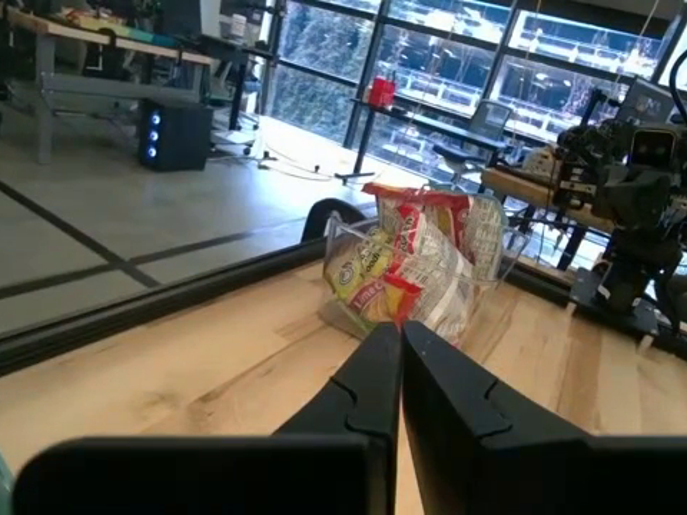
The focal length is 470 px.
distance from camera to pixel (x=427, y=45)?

181.4 in

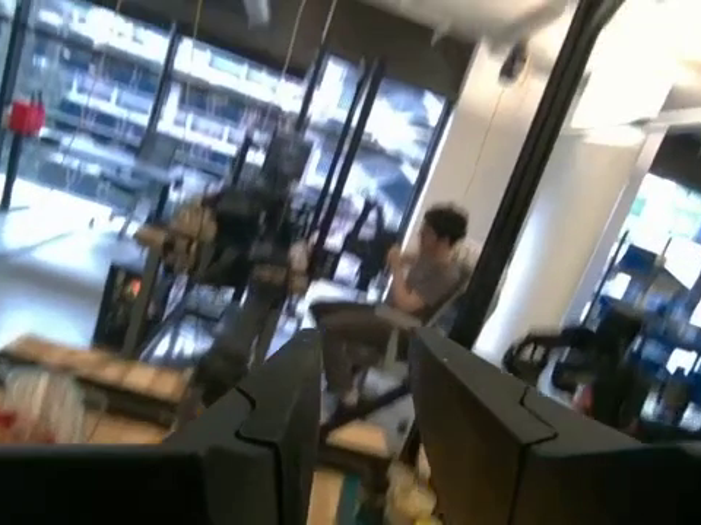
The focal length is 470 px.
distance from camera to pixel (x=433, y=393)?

3.5 in

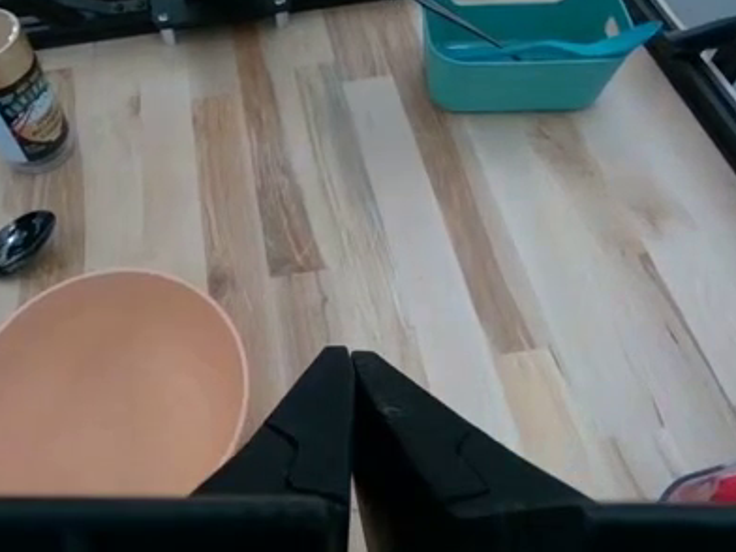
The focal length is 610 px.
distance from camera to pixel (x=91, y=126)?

19.2 in

